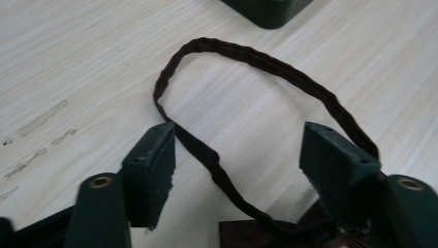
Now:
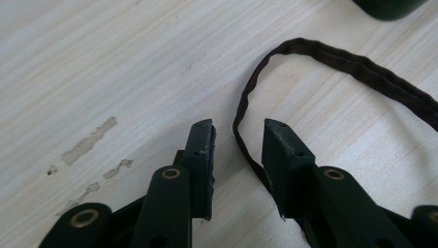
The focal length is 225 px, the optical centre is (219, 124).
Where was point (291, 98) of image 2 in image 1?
[203, 80]
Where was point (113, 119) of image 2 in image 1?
[64, 101]
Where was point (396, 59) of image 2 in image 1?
[279, 52]
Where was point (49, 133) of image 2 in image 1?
[10, 114]
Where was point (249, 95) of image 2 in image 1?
[170, 79]
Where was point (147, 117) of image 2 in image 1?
[92, 98]
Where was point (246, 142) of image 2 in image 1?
[167, 111]
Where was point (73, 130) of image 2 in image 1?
[31, 111]
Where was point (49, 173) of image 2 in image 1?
[4, 143]
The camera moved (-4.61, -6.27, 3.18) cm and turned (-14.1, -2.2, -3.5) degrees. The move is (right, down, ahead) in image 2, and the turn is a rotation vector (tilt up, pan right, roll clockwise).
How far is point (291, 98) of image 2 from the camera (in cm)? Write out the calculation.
Match in image 1: (203, 80)
Lens distortion: small
With the camera's turn undone = (203, 80) rotated by (14.1, 2.2, 3.5) degrees = (215, 18)
Disparity in y = 18 - 98 = -80 px
Pixels from centre = 18 - 124 = -106 px
Depth = (focal length * move down - pixels from centre * move ahead) / disparity = (225 * (-6.27) - (-106) * 3.18) / (-80) = (-1410.75 - (-337.08)) / (-80) = -1073.67 / (-80) = 13.4 cm
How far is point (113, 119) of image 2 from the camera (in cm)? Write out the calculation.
Match in image 1: (64, 101)
Lens distortion: small
With the camera's turn undone = (64, 101) rotated by (14.1, 2.2, 3.5) degrees = (71, 34)
Disparity in y = 34 - 119 = -85 px
Pixels from centre = 34 - 124 = -90 px
Depth = (focal length * move down - pixels from centre * move ahead) / disparity = (225 * (-6.27) - (-90) * 3.18) / (-85) = (-1410.75 - (-286.2)) / (-85) = -1124.55 / (-85) = 13.2 cm
